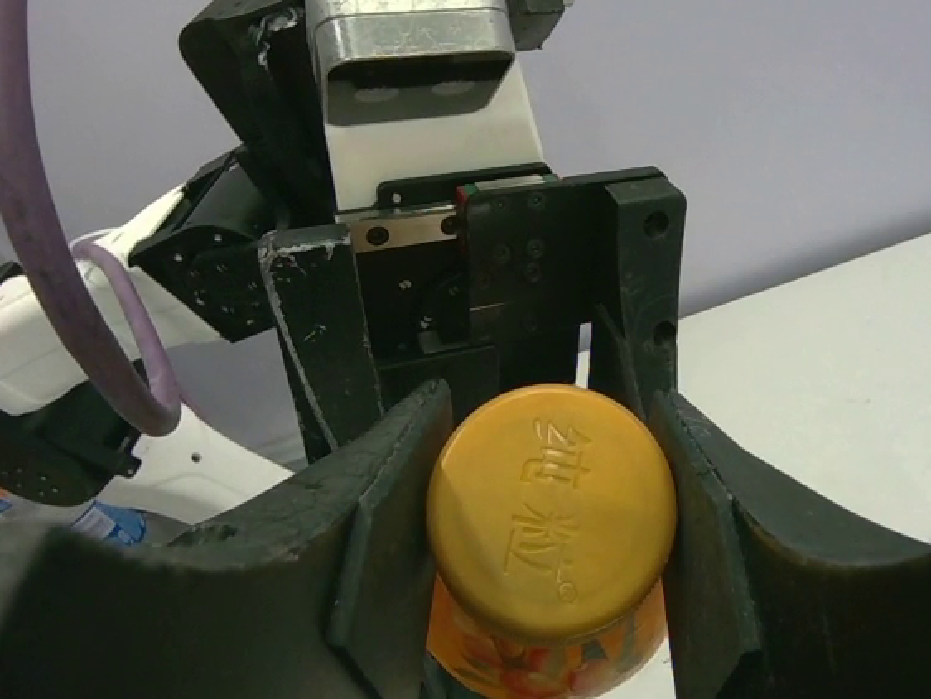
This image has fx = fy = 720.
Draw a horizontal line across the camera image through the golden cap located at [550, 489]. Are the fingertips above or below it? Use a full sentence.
In the camera image, the fingertips are above the golden cap located at [550, 489].
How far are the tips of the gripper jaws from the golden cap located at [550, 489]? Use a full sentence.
Measured at the fingertips, my distance to the golden cap located at [550, 489] is 37 millimetres.
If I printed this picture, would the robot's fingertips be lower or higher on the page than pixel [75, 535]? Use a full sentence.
In the picture, the robot's fingertips appear higher than pixel [75, 535].
